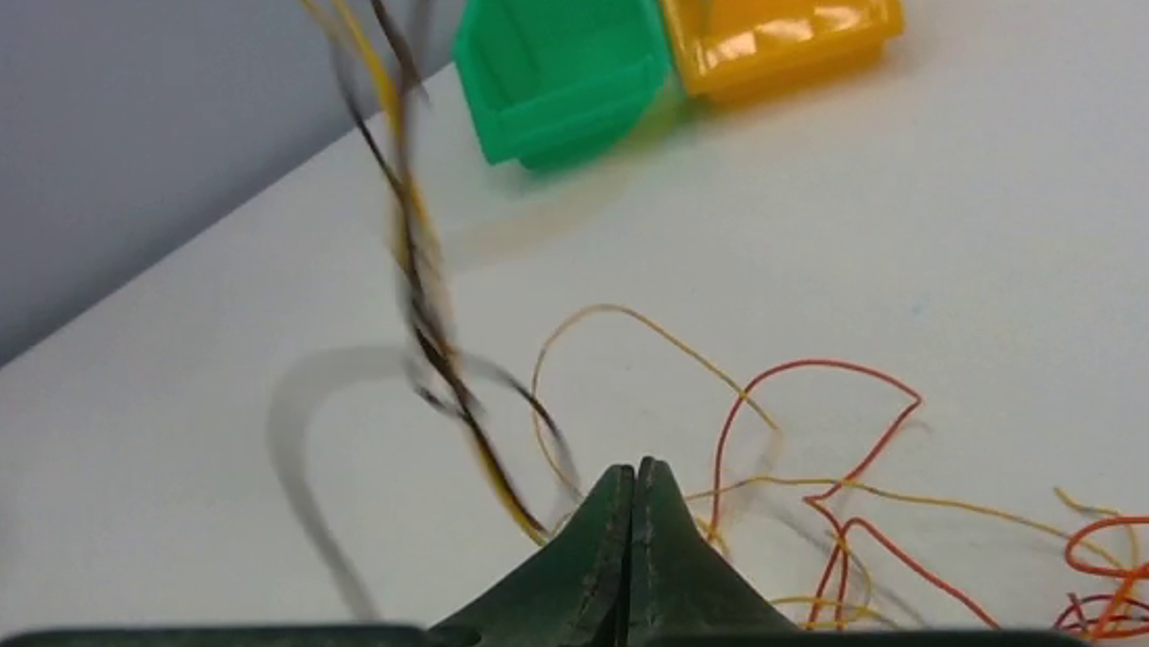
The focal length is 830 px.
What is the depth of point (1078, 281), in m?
0.317
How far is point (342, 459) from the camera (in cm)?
38.9
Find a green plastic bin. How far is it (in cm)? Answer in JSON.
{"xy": [564, 57], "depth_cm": 58.2}
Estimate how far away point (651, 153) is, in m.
0.474
